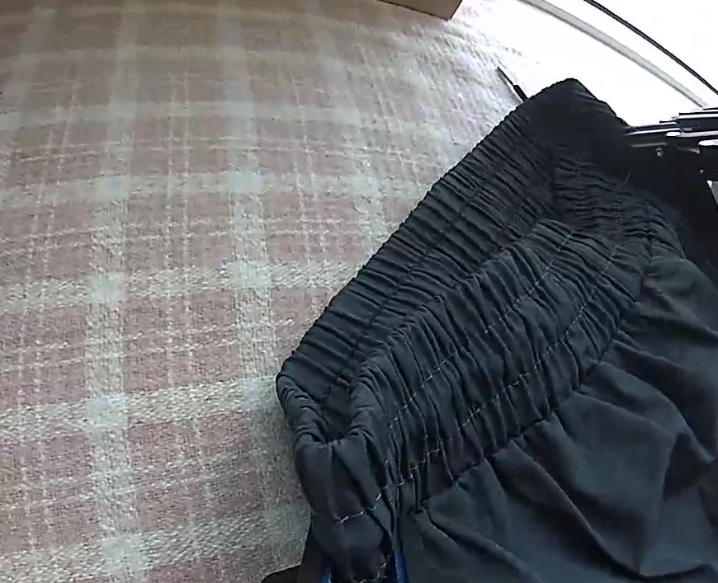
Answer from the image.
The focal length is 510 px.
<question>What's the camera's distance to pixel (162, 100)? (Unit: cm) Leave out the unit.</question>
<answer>18.8</answer>
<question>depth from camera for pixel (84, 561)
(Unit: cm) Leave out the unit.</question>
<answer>10.6</answer>
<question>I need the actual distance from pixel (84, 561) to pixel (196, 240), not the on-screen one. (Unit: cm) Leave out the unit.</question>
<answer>10.6</answer>
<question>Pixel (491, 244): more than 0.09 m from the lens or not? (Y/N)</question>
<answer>Y</answer>
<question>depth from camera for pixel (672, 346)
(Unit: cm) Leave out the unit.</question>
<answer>17.7</answer>
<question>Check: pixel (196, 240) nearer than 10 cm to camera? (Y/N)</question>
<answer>N</answer>
